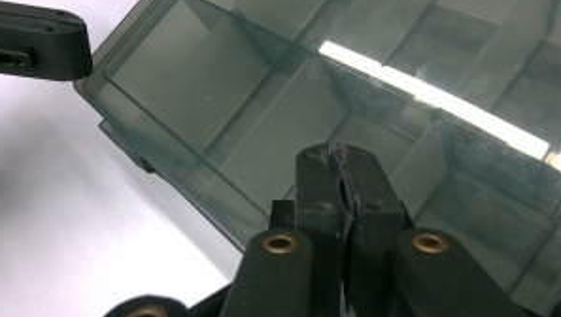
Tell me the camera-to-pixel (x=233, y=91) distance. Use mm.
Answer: 188 mm.
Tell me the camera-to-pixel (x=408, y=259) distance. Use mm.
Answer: 66 mm.
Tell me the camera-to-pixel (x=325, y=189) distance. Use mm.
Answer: 86 mm.
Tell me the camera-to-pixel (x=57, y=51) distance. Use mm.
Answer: 165 mm.
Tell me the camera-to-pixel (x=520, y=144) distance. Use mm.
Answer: 139 mm.
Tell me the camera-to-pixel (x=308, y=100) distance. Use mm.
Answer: 150 mm.
